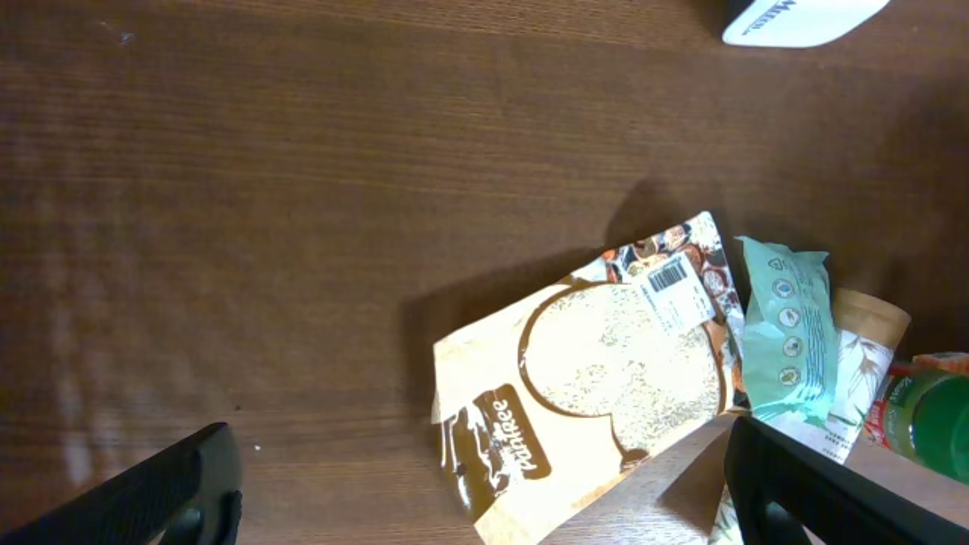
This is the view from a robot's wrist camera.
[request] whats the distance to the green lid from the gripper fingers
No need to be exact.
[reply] 35 cm.
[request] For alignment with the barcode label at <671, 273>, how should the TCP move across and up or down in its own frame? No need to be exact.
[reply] 13 cm to the right, 7 cm down.
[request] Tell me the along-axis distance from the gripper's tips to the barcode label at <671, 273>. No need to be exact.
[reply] 23 cm.
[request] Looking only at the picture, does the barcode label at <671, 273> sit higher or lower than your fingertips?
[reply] Higher.
